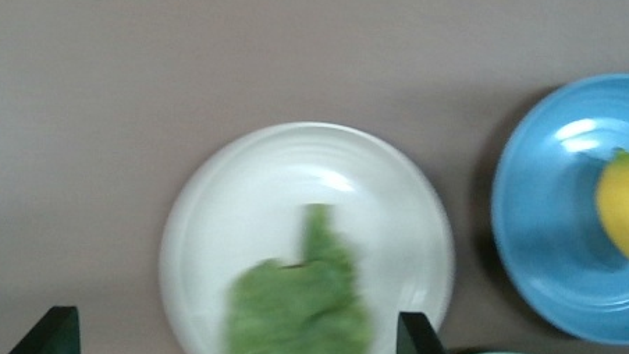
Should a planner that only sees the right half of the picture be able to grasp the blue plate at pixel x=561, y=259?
yes
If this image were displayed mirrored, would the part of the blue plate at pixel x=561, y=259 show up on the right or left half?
left
